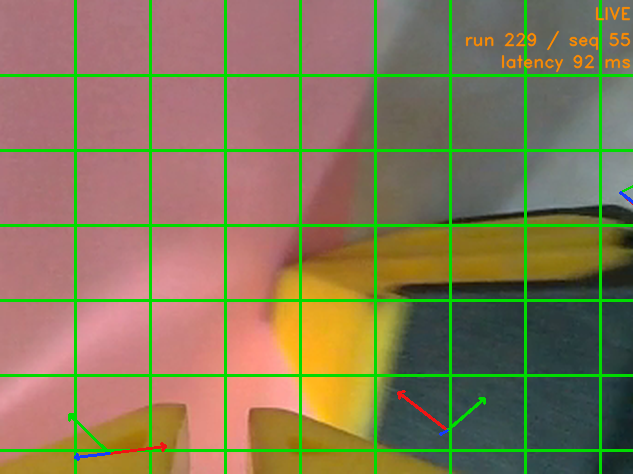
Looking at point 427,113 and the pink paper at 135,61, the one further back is point 427,113.
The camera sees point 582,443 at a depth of 11 cm.
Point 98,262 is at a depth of 12 cm.
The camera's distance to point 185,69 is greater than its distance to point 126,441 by 4 cm.
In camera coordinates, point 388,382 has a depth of 12 cm.
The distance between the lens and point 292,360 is 14 cm.
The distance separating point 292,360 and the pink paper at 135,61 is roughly 6 cm.
